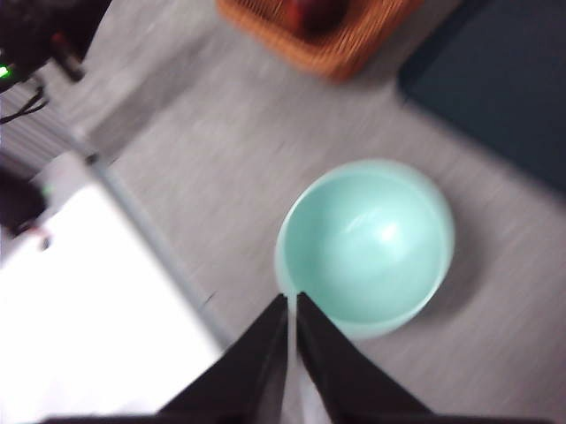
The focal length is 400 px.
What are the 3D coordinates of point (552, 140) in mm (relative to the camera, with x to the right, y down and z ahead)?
(204, -55, 311)

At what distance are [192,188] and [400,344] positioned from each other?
0.820 feet

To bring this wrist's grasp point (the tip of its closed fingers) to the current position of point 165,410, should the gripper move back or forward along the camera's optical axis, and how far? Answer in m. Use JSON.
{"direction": "back", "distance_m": 0.055}

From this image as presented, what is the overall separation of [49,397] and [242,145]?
30.3cm

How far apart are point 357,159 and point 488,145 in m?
0.107

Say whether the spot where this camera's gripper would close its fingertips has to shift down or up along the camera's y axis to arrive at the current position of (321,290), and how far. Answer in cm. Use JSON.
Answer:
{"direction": "down", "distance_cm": 3.3}

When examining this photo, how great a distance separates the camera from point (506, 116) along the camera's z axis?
0.331 metres

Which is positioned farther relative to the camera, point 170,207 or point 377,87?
point 170,207

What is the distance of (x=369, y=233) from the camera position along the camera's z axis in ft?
1.092

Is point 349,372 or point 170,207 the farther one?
point 170,207

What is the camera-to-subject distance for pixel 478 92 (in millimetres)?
347

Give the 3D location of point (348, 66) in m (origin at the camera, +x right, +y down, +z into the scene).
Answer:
(0.054, -0.135, 0.373)

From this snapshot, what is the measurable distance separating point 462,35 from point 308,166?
0.187 metres

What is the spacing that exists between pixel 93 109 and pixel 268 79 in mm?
244

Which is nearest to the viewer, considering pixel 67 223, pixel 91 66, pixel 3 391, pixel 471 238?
pixel 471 238

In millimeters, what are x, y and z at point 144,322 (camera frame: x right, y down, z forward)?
(-135, 104, 371)

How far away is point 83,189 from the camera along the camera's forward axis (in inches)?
18.39

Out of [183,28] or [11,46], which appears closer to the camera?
[11,46]

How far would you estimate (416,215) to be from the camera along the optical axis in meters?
0.297

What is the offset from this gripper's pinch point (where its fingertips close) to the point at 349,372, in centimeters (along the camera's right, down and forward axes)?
(1.1, 0.2, -4.5)

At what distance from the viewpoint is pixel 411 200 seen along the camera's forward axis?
0.294 meters

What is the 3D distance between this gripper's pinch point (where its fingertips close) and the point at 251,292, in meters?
0.233

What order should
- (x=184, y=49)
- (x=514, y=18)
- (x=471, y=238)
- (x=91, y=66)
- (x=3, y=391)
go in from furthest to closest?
(x=91, y=66) > (x=184, y=49) > (x=3, y=391) > (x=514, y=18) > (x=471, y=238)

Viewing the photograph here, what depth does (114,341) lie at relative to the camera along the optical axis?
374 mm

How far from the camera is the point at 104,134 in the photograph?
491mm

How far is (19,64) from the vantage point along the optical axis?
345mm

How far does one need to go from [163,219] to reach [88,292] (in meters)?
0.104
